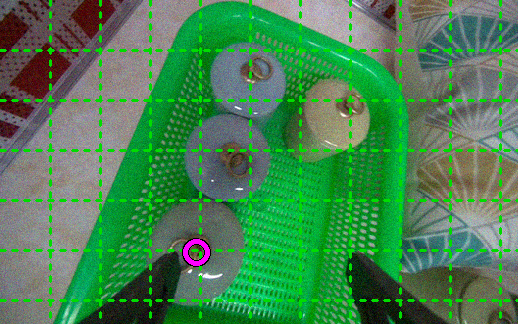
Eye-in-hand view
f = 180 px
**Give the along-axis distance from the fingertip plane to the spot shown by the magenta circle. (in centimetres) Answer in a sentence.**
The forward offset of the spot shown by the magenta circle from the gripper's fingertips along the gripper's pointing direction is 3.2 centimetres.

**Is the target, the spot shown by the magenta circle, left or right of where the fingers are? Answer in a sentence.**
Relative to my fingers, the spot shown by the magenta circle is on my left.

